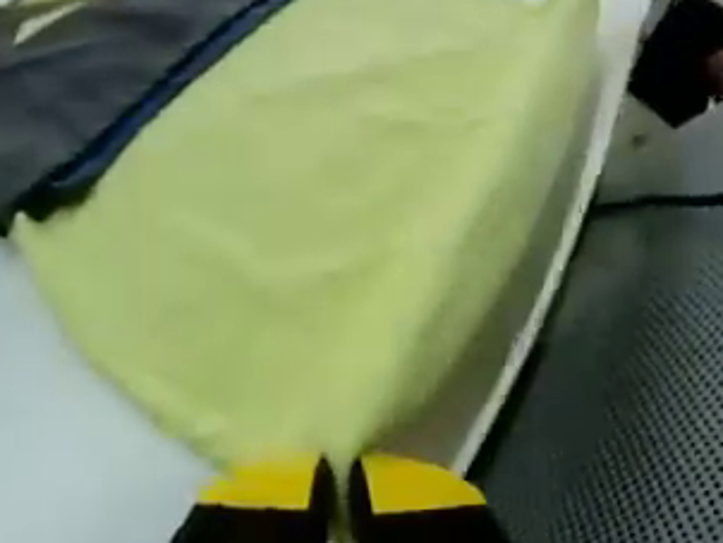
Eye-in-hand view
Prompt: Find the depth of the spot at (27, 374). In millimeters, please. No need to be exact. Just the number.
Response: 171

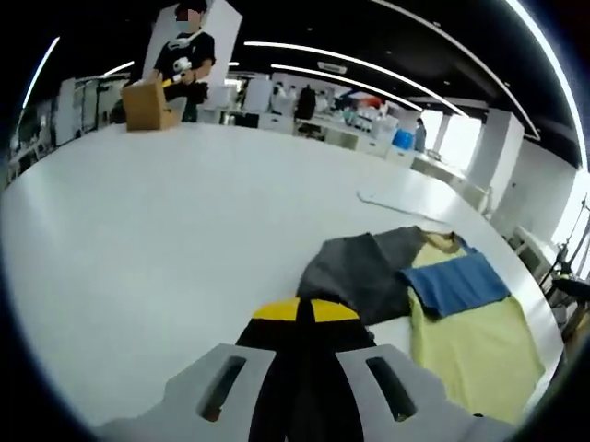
Prompt: Find the depth of the blue sleeve @ (456, 281). In millimeters, please. No need to be exact. Just the number.
Response: 233

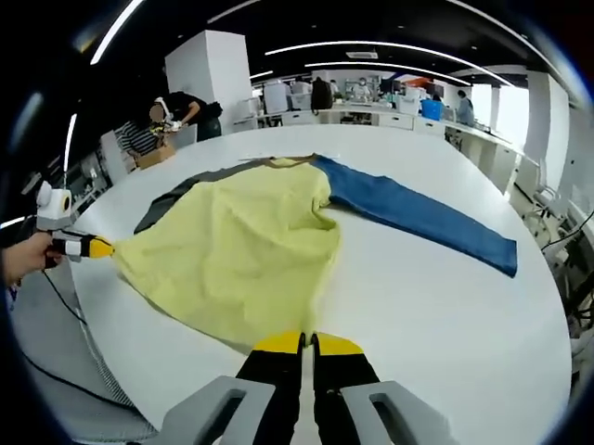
Prompt: Find the depth of the blue sleeve @ (418, 218). In millimeters, please. No need to be exact. Just the number.
Response: 234

